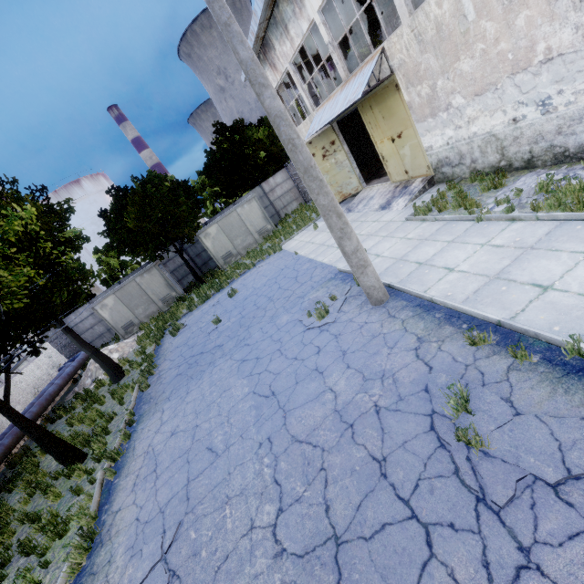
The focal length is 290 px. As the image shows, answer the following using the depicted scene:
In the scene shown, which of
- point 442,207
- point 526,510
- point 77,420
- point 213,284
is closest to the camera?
point 526,510

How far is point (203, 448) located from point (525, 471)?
5825 mm

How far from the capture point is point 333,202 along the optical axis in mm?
6293

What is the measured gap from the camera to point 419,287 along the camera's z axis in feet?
22.7

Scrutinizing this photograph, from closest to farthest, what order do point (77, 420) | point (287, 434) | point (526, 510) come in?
point (526, 510)
point (287, 434)
point (77, 420)

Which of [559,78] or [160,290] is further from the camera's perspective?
[160,290]

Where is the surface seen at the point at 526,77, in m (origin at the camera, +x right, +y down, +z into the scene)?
(5.90, -5.42, 7.36)

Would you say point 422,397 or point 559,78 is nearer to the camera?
point 422,397

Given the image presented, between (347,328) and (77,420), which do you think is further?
(77,420)

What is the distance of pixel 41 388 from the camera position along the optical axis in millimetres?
17828

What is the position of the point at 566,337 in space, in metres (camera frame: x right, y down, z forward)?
(3.82, 0.63, 4.07)

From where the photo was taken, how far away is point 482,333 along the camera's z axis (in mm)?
4539

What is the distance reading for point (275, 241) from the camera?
2006 centimetres

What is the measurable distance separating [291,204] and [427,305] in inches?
894

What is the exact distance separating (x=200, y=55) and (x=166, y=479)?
3968 inches

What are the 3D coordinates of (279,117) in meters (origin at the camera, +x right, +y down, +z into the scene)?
(-0.24, -3.36, 5.61)

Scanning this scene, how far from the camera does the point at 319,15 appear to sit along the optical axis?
11797 millimetres

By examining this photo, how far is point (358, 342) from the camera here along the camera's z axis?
651cm

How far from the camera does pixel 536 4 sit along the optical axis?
641 centimetres

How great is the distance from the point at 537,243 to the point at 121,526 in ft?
33.5

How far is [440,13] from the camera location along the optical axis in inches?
318

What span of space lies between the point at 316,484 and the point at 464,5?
11.5m

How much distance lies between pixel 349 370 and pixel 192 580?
4.02m
